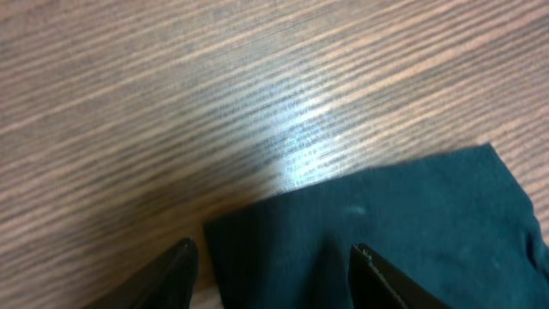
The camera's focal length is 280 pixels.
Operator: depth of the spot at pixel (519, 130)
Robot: ~129 millimetres.
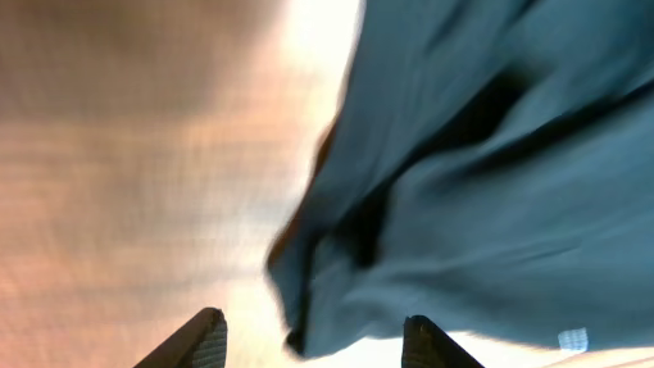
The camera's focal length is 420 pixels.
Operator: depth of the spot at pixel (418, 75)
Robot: ~143 millimetres.
